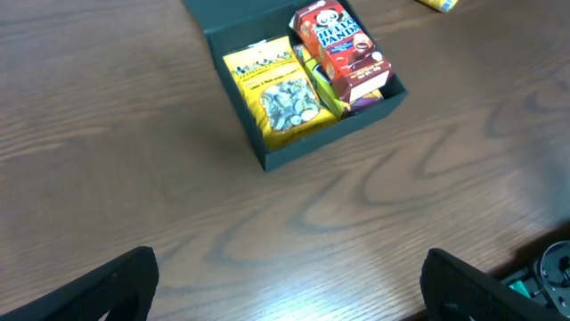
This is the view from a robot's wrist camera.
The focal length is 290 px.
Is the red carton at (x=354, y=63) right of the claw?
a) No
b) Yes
b
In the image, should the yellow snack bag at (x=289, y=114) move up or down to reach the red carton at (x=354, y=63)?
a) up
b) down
a
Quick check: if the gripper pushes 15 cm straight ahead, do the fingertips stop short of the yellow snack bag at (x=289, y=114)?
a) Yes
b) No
a
